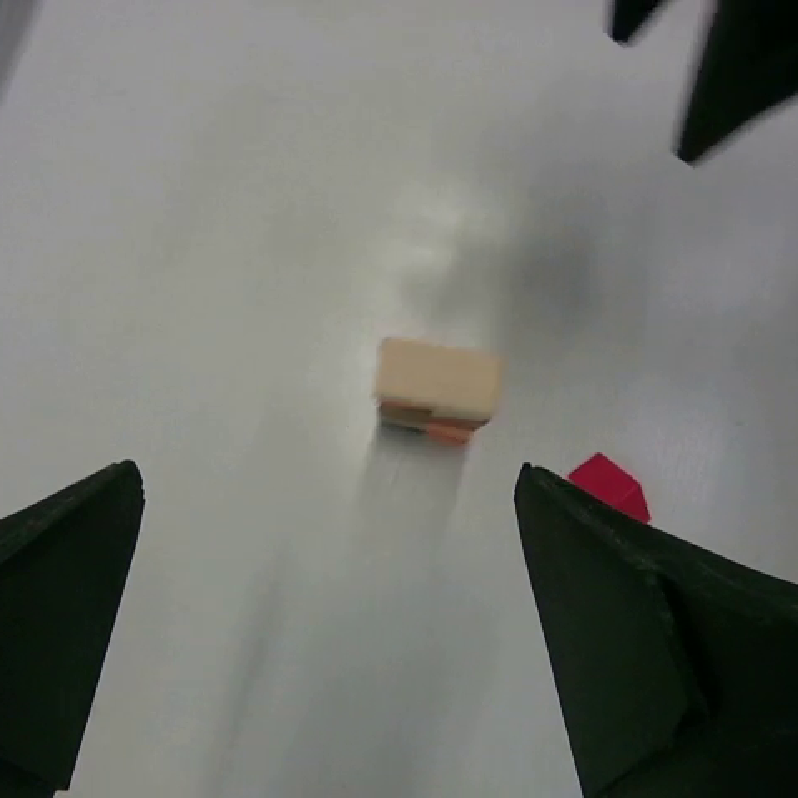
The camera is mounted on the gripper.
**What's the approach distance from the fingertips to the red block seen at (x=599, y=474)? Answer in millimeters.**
~162 mm

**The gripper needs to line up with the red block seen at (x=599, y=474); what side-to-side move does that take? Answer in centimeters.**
17.4 cm to the right

